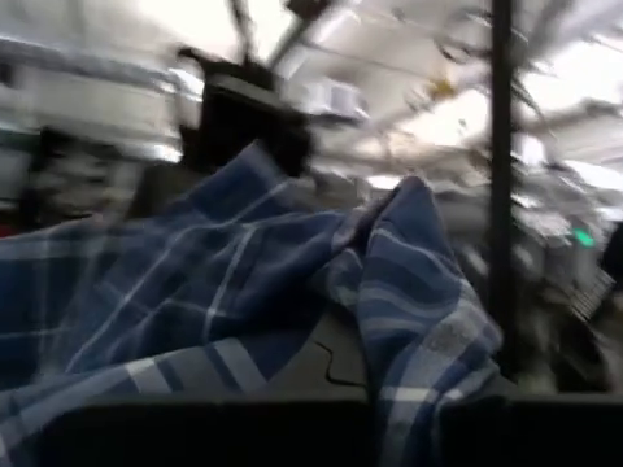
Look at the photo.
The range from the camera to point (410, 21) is 283 centimetres.
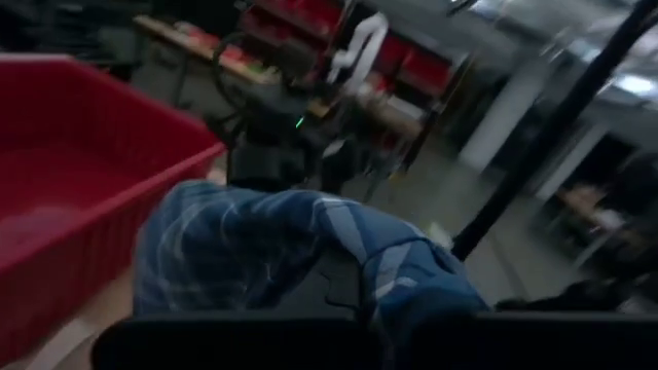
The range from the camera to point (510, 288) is 324 centimetres.
